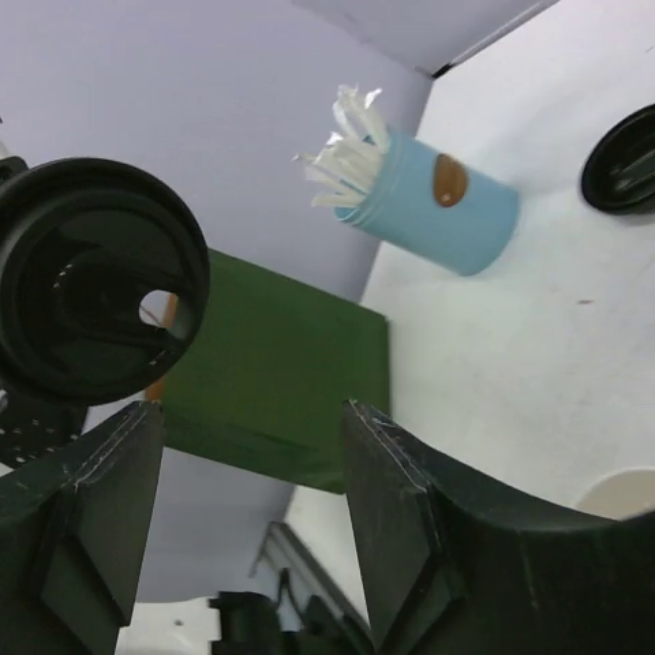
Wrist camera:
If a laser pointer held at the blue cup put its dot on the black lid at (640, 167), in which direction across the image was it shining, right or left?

Right

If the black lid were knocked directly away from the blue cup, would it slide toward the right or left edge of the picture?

Right

